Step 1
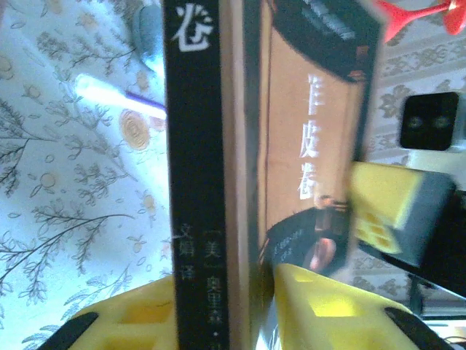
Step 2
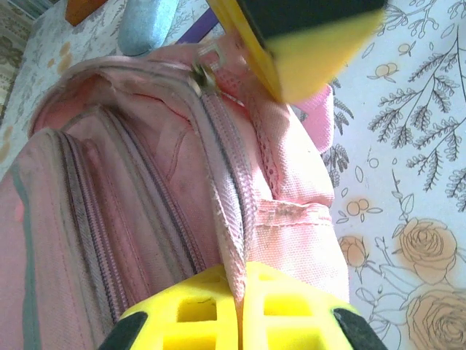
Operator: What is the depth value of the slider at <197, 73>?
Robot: The depth is 0.098 m.
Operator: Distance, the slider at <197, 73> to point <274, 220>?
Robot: They're about 0.058 m apart.
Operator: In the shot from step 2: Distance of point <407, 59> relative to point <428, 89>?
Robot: 0.028 m
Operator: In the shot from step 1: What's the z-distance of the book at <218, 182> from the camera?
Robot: Maybe 0.052 m.
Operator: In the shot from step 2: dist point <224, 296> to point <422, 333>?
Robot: Estimated: 0.131 m.
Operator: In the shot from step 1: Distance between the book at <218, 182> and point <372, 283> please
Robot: ~0.634 m
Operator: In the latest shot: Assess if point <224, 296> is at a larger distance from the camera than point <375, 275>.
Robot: No
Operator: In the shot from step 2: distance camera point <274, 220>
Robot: It's about 0.102 m away.
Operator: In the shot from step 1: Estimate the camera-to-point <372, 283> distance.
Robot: The camera is 0.575 m from point <372, 283>.
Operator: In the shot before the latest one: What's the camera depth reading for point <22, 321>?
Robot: Looks like 0.146 m.
